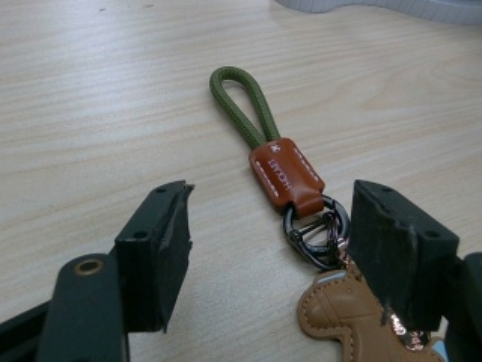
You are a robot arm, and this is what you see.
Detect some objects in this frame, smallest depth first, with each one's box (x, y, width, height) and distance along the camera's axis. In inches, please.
- brown leather charm: [298, 264, 146, 98], 4.6 in
- brown leather charm: [249, 137, 76, 80], 5.7 in
- green cord keychain: [209, 66, 140, 204], 5.7 in

